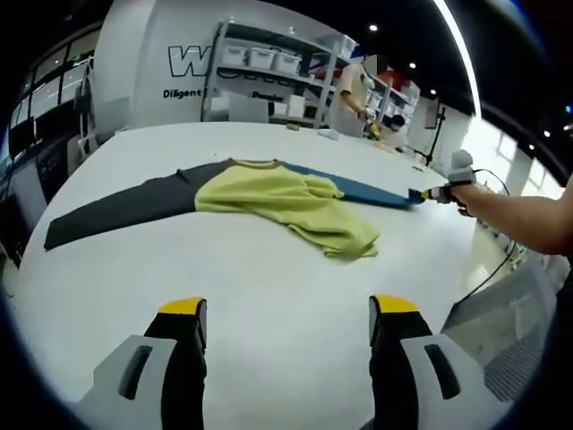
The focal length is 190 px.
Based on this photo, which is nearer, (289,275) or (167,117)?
(289,275)

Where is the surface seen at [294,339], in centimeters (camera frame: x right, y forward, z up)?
(0.3, 14.7, -11.3)

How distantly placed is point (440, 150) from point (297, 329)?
207.03 inches

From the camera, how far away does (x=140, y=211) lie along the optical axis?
0.737 feet

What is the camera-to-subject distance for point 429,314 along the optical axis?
0.180m

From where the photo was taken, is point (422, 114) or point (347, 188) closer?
point (347, 188)

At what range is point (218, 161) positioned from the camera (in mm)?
432

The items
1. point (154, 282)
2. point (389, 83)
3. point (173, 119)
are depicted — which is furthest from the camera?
point (389, 83)

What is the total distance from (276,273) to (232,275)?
4.9 cm

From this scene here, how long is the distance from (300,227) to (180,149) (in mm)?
447

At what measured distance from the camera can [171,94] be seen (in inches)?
66.78

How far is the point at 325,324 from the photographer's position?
0.164 meters

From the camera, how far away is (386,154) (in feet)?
3.737

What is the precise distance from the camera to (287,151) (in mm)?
611

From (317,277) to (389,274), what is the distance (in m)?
0.113

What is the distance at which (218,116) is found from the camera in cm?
170.8

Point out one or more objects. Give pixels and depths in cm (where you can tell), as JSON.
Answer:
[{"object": "dark sleeve", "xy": [125, 210]}, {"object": "blue sleeve", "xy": [367, 191], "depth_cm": 46.7}, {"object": "white table", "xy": [269, 313], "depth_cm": 16.4}]

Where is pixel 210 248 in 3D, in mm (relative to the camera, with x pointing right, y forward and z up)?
(-97, 214, -41)
